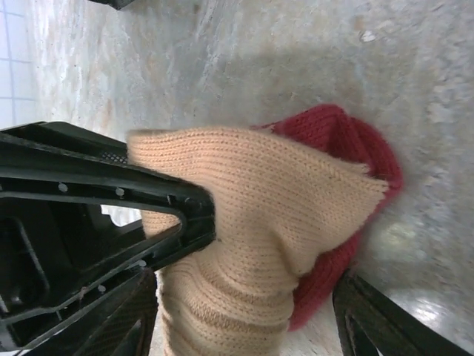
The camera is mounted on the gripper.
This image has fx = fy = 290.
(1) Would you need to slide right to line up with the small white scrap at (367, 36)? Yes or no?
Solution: yes
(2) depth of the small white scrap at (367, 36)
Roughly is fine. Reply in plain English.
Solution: Roughly 8 centimetres from the viewpoint.
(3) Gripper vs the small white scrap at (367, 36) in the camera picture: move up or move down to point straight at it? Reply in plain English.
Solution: Shift up.
